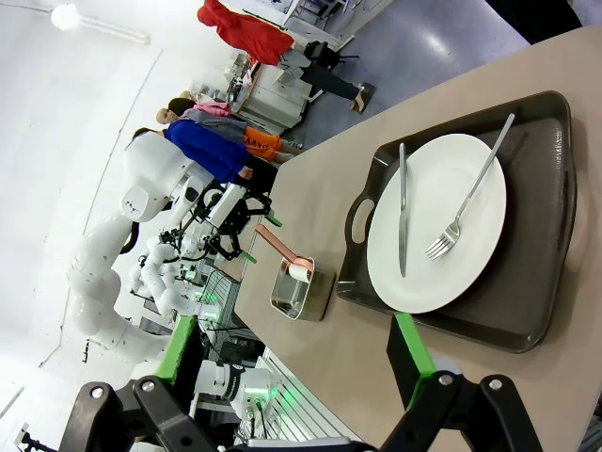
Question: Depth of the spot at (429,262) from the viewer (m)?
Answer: Approximately 0.432 metres.

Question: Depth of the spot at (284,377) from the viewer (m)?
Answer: Approximately 1.011 metres.

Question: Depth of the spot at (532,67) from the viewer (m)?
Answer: Approximately 0.356 metres.

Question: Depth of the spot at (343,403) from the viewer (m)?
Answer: Approximately 0.503 metres.

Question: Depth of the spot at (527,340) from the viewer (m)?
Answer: Approximately 0.275 metres.

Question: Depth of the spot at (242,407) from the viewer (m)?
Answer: Approximately 1.014 metres.

